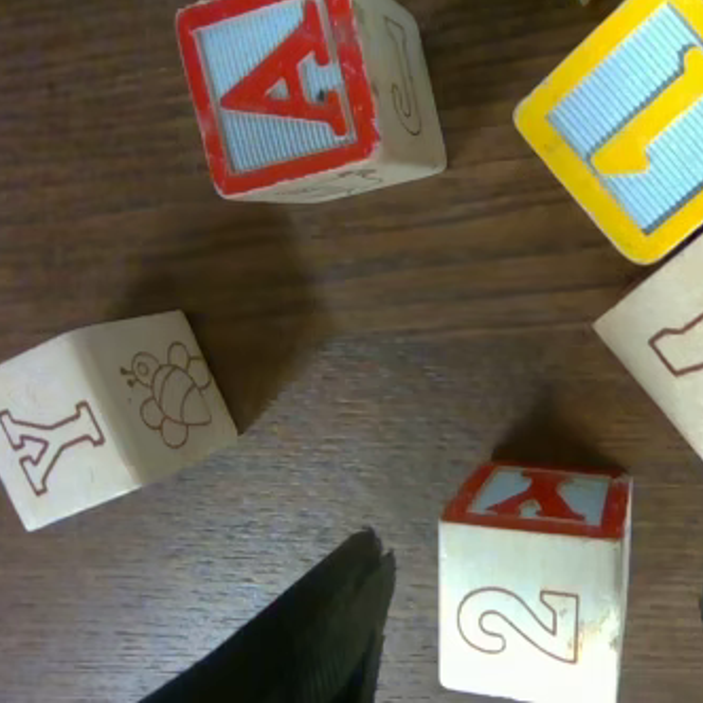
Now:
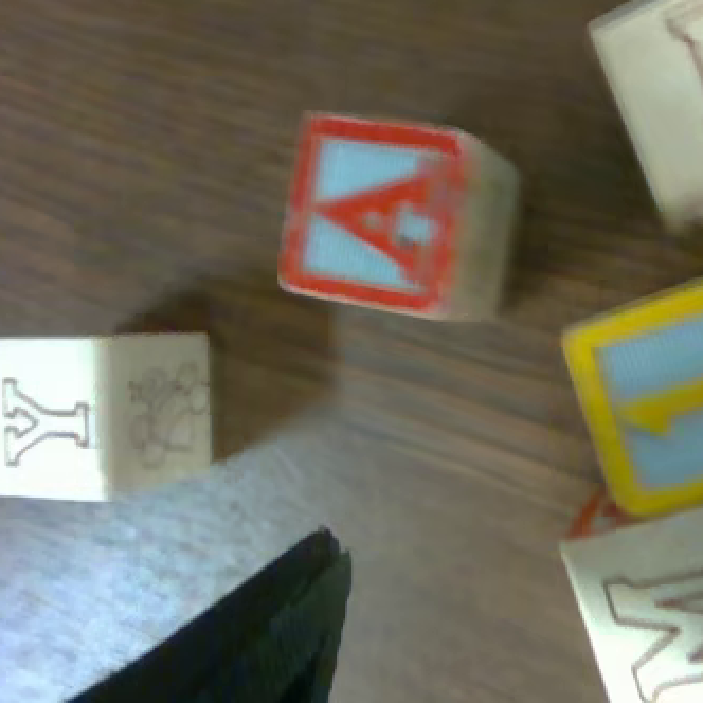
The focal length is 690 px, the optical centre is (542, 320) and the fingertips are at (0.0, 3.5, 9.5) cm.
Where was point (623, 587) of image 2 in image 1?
[669, 337]
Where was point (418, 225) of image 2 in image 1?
[325, 73]
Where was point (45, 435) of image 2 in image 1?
[60, 449]
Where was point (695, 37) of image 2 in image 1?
out of view
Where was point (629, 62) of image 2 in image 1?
out of view
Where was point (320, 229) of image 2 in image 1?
[235, 124]
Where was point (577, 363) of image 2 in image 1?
[536, 137]
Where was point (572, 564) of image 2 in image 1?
[609, 336]
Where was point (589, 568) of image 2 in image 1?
[629, 334]
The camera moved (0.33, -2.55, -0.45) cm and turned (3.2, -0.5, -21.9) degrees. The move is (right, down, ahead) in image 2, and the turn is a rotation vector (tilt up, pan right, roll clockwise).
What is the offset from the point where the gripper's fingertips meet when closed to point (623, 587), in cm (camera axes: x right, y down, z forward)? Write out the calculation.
Same point in image 1: (669, 337)
Lens distortion: small
Without the rotation = (669, 337) rotated by (-3.2, 0.5, 21.9) degrees = (653, 422)
Disparity in y = 422 - 587 = -165 px
Pixels from centre = 422 - 320 = 102 px
Depth = (focal length × move down - pixels from centre × move ahead) / disparity = (690 × (-2.55) - 102 × (-0.45)) / (-165) = (-1759.5 - (-45.9)) / (-165) = -1713.6 / (-165) = 10.4 cm
Right of the camera = (x - centre x) × depth / focal length = (623 - 542) × 10.4 / 690 = 1.2 cm
Down from the camera = (y - centre y) × depth / focal length = (587 - 320) × 10.4 / 690 = 4.0 cm
Offset = (right, down, depth) - fingertips = (1.2, 4.0, 10.4) - (0.0, 3.5, 9.5) = (1.2, 0.5, 0.9) cm
Would closing now pinch that exact spot? maybe
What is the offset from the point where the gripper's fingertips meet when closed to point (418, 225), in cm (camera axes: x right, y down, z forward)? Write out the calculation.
Same point in image 1: (325, 73)
Lens distortion: small
Without the rotation = (325, 73) rotated by (-3.2, 0.5, 21.9) degrees = (434, 55)
Disparity in y = 55 - 225 = -170 px
Pixels from centre = 55 - 320 = -265 px
Depth = (focal length × move down - pixels from centre × move ahead) / disparity = (690 × (-2.55) - (-265) × (-0.45)) / (-170) = (-1759.5 - 119.25) / (-170) = -1878.75 / (-170) = 11.1 cm
Right of the camera = (x - centre x) × depth / focal length = (418 - 542) × 11.1 / 690 = -2.0 cm
Down from the camera = (y - centre y) × depth / focal length = (225 - 320) × 11.1 / 690 = -1.5 cm
Offset = (right, down, depth) - fingertips = (-2.0, -1.5, 11.1) - (0.0, 3.5, 9.5) = (-2.0, -5.0, 1.6) cm
Would closing now pinch that exact spot? no
